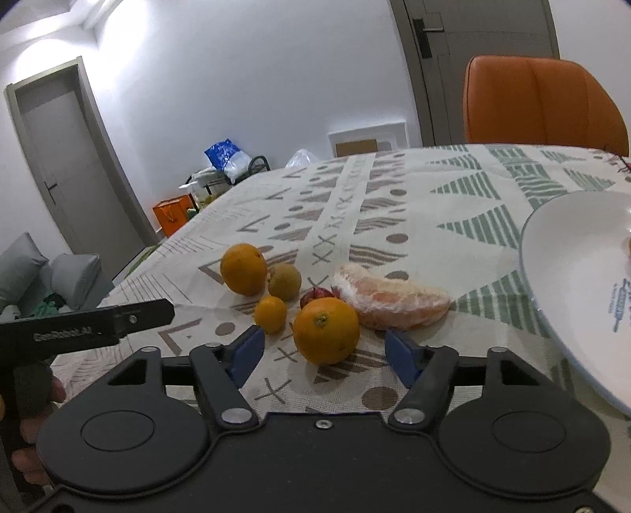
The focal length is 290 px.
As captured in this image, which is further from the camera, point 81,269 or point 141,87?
point 141,87

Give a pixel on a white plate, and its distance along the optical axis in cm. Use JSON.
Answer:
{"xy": [572, 276], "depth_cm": 14.3}

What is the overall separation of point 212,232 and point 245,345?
296mm

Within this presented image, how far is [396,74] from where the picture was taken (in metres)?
1.274

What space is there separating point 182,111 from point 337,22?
4.101 ft

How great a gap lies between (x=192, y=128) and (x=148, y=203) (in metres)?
0.954

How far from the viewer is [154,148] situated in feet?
6.655

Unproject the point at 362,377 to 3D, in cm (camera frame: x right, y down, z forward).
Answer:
(2.1, 6.3, 15.0)

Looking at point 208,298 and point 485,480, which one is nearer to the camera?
point 485,480

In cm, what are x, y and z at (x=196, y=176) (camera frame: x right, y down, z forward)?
(-86.0, -57.2, 180.2)

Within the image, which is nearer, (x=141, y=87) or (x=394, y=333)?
(x=394, y=333)

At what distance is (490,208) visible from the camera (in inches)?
9.40

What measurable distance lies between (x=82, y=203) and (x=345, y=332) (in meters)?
2.653

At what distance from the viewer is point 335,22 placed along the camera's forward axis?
117.5cm

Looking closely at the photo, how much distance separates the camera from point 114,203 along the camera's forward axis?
2102 mm

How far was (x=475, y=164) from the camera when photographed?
0.319 metres

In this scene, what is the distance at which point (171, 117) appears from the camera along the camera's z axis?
1806 millimetres

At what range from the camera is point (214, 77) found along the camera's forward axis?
1.546 metres
